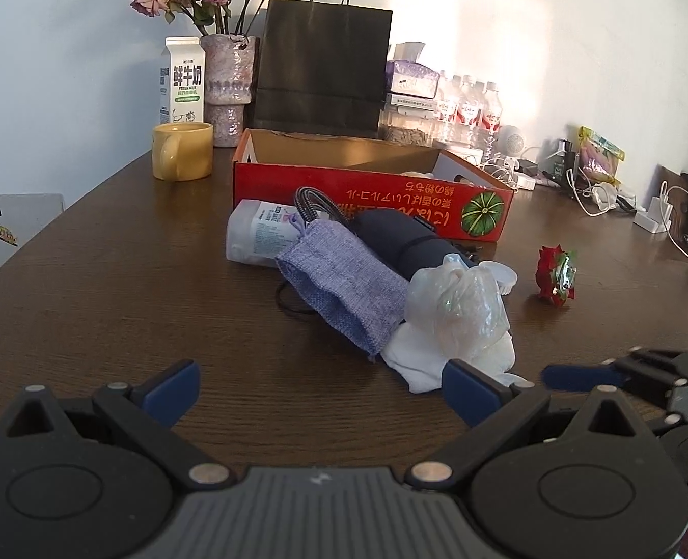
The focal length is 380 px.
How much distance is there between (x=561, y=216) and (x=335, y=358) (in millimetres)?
601

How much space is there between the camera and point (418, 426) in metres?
0.201

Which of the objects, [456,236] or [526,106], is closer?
[456,236]

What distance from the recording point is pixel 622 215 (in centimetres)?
79.3

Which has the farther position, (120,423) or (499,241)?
(499,241)

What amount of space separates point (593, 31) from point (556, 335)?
1008 millimetres

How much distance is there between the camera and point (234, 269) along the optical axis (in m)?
0.318

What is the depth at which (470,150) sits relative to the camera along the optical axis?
0.764m

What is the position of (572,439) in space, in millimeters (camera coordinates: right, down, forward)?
(48, 34, 64)

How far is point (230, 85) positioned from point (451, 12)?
0.541 metres

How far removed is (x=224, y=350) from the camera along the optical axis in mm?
232

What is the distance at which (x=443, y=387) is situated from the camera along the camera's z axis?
0.445 ft

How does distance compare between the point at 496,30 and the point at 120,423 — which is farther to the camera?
the point at 496,30

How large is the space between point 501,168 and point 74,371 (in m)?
0.851

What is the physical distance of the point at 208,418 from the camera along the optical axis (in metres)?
0.185

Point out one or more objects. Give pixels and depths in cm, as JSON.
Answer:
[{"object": "white bottle", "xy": [263, 235], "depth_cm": 30.2}, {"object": "black paper bag", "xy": [324, 77], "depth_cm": 67.6}, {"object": "milk carton", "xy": [184, 82], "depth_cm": 59.3}, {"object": "white cloth", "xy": [426, 367], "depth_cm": 22.8}, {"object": "open red cardboard box", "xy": [365, 199], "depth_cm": 39.6}, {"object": "dark navy case", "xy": [401, 240], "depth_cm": 32.7}]

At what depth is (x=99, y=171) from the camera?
2.632 feet

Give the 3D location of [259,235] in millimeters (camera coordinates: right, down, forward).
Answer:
(-68, -36, 301)
